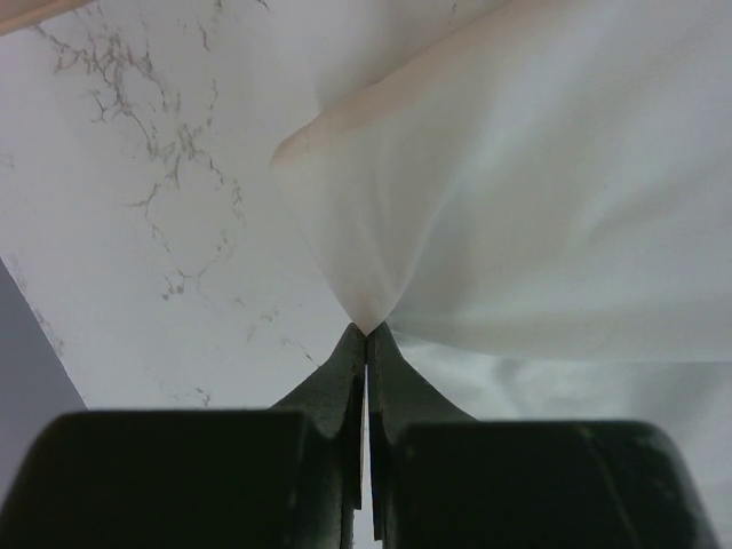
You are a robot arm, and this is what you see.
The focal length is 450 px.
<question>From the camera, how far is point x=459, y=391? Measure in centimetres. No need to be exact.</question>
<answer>Maybe 17 centimetres.</answer>
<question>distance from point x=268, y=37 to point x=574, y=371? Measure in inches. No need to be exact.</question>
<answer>~6 inches</answer>
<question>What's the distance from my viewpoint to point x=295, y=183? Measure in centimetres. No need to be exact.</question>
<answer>Somewhere near 15 centimetres.</answer>
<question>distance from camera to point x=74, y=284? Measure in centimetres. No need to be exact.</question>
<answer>Close to 20 centimetres.</answer>
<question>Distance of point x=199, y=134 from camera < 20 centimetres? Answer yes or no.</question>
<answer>Yes</answer>
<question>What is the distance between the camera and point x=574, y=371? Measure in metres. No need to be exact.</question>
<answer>Somewhere near 0.15 metres.</answer>
